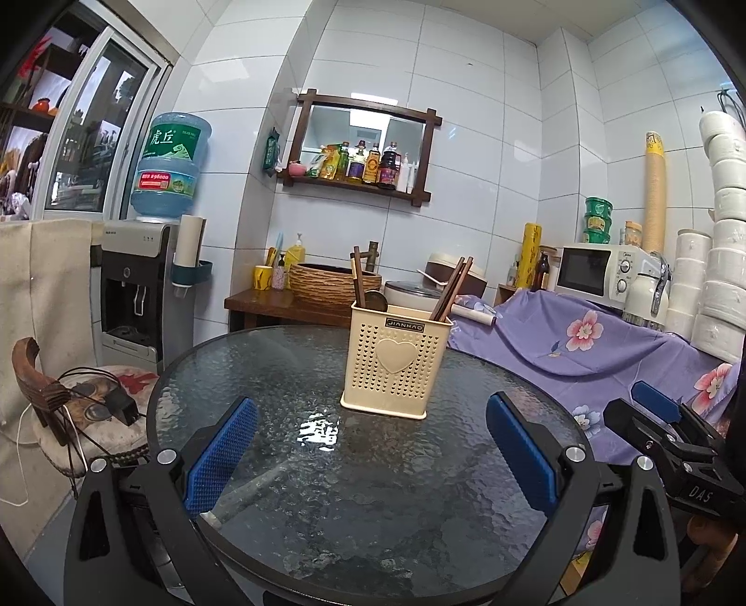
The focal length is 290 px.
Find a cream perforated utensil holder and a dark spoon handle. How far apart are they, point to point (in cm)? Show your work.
Cream perforated utensil holder: pixel (394, 361), depth ≈ 39.4 cm
Dark spoon handle: pixel (376, 300), depth ≈ 43.0 cm
Difference across the image ≈ 8.9 cm
Depth difference = 43.0 - 39.4 = 3.6 cm
Total distance = √(difference across the image² + depth difference²) = √(8.9² + 3.6²) = 9.6 cm
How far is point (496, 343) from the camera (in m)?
0.968
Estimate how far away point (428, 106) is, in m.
1.270
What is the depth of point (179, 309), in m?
0.880
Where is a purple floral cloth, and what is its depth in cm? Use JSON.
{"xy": [582, 340], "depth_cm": 79.3}
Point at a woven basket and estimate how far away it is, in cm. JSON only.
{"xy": [334, 282], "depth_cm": 100.9}
